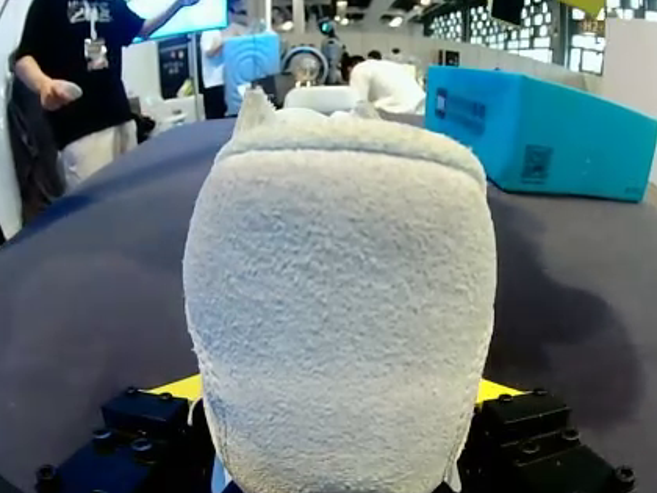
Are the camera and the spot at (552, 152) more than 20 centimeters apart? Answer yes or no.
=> Yes.
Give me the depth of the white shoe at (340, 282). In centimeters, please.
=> 5.3
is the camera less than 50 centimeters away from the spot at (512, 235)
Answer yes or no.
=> Yes.
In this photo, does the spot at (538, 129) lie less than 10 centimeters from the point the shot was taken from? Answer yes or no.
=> No.
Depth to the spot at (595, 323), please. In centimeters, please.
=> 16.0
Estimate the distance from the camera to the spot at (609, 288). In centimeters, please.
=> 18.8
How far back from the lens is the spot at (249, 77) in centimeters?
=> 265.1
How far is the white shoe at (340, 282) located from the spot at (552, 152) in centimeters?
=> 39.1
